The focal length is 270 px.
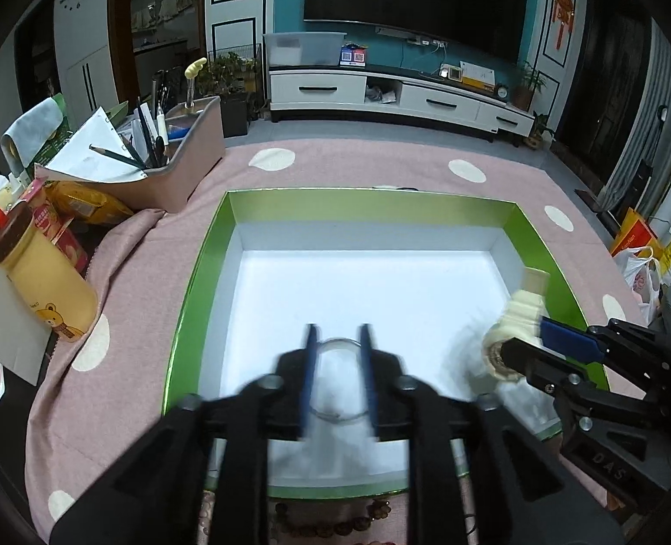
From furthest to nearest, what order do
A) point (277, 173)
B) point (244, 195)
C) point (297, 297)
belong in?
point (277, 173) → point (297, 297) → point (244, 195)

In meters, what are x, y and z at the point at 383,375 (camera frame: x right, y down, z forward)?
(0.017, 0.036, 0.087)

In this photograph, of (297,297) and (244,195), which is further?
(297,297)

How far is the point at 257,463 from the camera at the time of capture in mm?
48

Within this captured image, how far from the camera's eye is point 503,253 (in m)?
0.245

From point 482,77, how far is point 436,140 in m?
0.835

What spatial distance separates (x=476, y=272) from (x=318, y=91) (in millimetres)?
1617

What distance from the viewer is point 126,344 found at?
18.0 centimetres

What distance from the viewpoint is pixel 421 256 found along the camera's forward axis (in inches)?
10.26

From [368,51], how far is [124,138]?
1892 millimetres

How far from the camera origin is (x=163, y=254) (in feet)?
0.813

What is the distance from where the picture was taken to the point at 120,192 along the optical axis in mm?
233

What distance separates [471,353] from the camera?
0.197 metres

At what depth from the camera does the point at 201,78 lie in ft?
4.085

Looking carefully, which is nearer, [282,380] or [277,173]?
[282,380]

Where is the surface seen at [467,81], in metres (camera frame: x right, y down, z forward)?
(1.024, -1.462, 1.477)

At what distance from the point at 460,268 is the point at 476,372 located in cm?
11.1

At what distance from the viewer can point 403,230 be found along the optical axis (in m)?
0.242

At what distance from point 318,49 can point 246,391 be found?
1776 mm

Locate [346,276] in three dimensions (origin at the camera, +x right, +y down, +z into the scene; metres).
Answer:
(0.010, 0.003, 0.242)

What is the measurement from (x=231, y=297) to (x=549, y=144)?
315.6 centimetres

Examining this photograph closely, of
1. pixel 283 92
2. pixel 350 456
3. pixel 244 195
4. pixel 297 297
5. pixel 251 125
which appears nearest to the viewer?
pixel 350 456

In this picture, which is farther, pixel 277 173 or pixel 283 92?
pixel 283 92
